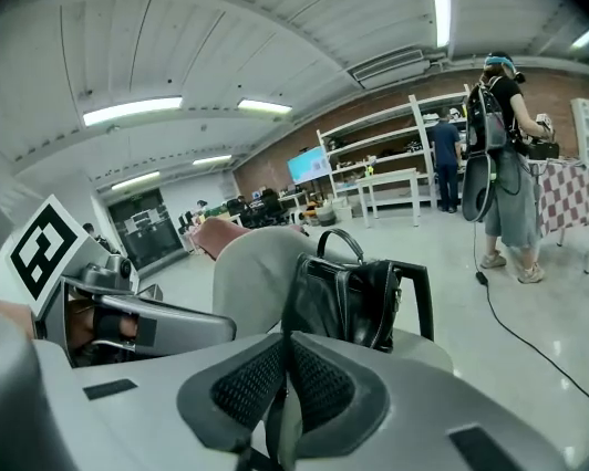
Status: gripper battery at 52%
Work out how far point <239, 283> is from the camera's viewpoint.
~0.42 m

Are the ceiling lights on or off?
The ceiling lights are on.

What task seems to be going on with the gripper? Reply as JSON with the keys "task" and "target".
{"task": "reaching towards or handling a bag on a chair", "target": "black handbag"}

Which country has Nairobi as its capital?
Kenya

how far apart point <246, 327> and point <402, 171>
~2.74 m

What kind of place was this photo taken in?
It was taken in a large indoor workspace with shelves, tables and a pale, shiny floor.

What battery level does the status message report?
The gripper battery is at 52%.

